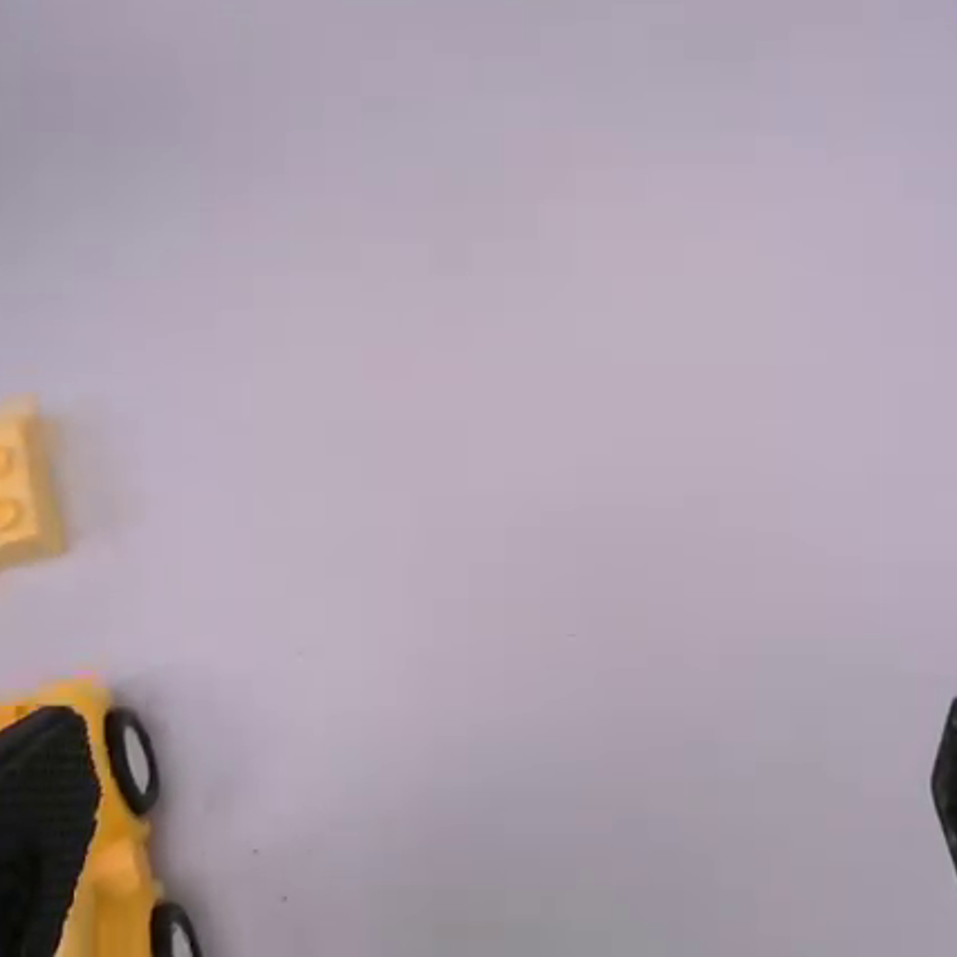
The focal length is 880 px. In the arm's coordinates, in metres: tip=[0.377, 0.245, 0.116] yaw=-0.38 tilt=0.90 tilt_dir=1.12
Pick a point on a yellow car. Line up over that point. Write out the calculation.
Yellow car: at (117, 917)
Where the gripper would land: (472, 807)
Gap right in the image ~ -0.078 m
Gap up in the image ~ -0.023 m
Image right, in the arm's axes = (cos(yaw), sin(yaw)) = (cos(-0.38), sin(-0.38)) = (0.929, -0.371)
Image up, in the arm's axes = (-sin(yaw), cos(yaw)) = (0.371, 0.929)
Move = gap right * image right + gap up * image up = -0.078 * (0.929, -0.371) + (-0.023) * (0.371, 0.929) = (-0.081, 0.008) m
Goal = tip + move = (0.377, 0.245) + (-0.081, 0.008) = (0.296, 0.253) m
Length of the move = sqrt((-0.081)**2 + 0.008**2) = 0.081 m
Lined up before moving (within 0.02 m)? 0.081 >= 0.02, so no
